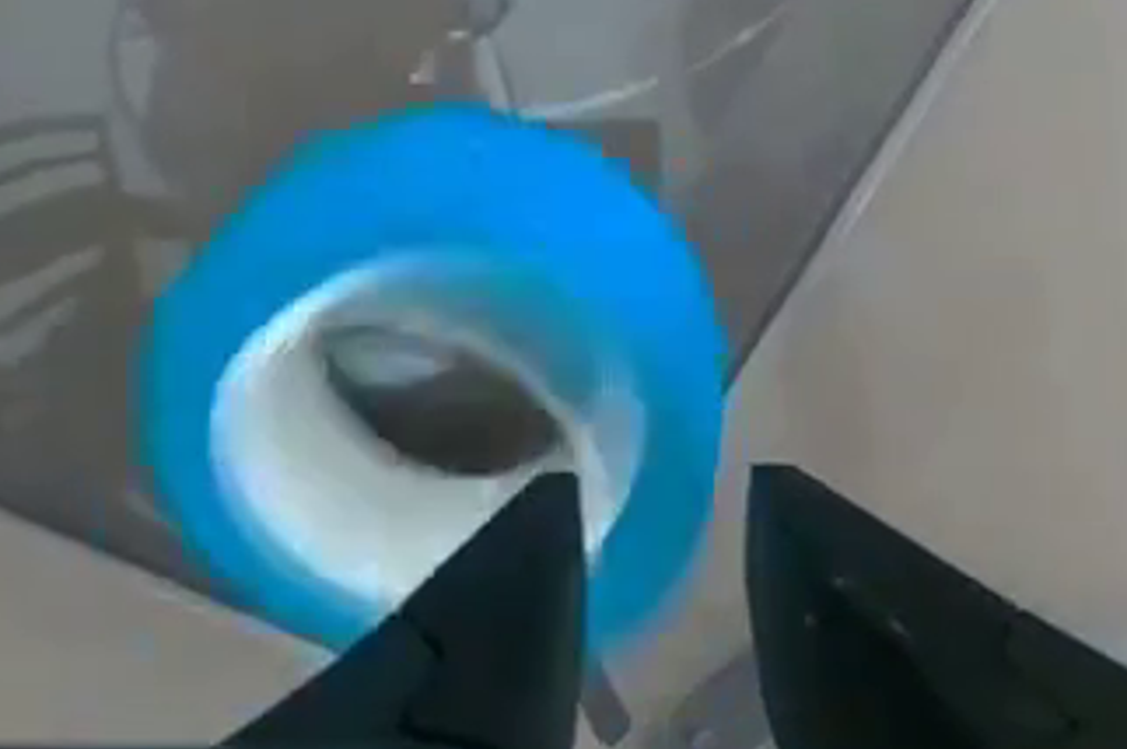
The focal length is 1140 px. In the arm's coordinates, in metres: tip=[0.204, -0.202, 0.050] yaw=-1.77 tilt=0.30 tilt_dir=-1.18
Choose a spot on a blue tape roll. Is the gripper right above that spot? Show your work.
Blue tape roll: at (425, 386)
Spot straight below the gripper: (560, 412)
Gap right in the image ~ -0.015 m
Gap up in the image ~ 0.001 m
Image right, in the arm's axes = (cos(yaw), sin(yaw)) = (cos(-1.77), sin(-1.77)) = (-0.198, -0.980)
Image up, in the arm's axes = (-sin(yaw), cos(yaw)) = (0.980, -0.198)
Move = gap right * image right + gap up * image up = -0.015 * (-0.198, -0.980) + 0.001 * (0.980, -0.198) = (0.004, 0.015) m
Goal = tip + move = (0.204, -0.202) + (0.004, 0.015) = (0.208, -0.187) m
Distance to move = sqrt(0.004**2 + 0.015**2) = 0.016 m
Lined up (within 0.02 m)? 0.016 < 0.02, so yes
